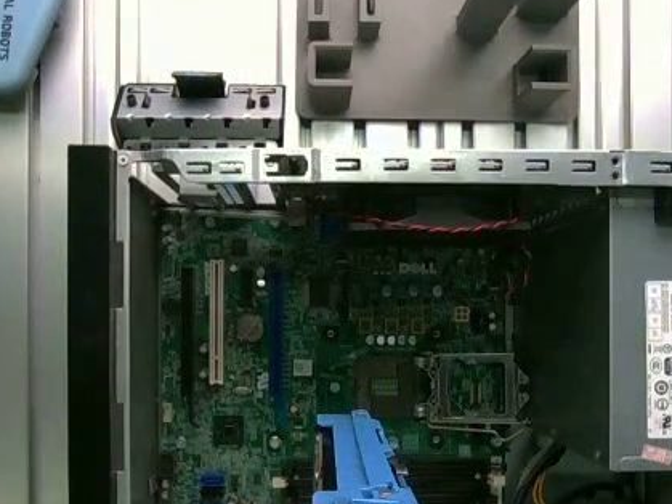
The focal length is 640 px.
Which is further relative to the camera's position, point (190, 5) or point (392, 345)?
point (190, 5)

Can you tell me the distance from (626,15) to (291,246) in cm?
30.6

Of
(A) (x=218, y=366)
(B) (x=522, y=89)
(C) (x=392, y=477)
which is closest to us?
(C) (x=392, y=477)

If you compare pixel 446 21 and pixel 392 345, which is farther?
pixel 446 21

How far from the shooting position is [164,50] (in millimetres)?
474

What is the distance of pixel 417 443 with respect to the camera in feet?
1.44

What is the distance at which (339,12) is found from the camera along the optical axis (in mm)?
473

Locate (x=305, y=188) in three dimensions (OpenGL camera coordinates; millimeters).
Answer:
(-15, 31, -322)

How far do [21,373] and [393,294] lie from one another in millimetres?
274

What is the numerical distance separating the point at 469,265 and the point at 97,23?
1.057 ft

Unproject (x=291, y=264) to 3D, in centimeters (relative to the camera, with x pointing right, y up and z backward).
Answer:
(-3.2, -0.9, -44.7)

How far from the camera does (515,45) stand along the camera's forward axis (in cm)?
47.9

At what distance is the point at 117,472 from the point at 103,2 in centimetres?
34.9

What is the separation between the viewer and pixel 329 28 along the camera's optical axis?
1.546ft

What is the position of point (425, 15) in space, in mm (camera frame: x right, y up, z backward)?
(65, 171, -478)

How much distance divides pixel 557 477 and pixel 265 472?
0.21m

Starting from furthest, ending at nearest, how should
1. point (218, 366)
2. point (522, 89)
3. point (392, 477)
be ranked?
1. point (522, 89)
2. point (218, 366)
3. point (392, 477)

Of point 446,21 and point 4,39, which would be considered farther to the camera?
point 446,21

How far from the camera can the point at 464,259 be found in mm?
452

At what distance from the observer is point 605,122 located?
0.48 m

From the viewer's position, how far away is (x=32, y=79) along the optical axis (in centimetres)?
46.4

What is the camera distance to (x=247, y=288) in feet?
1.45

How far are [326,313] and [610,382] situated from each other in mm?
198
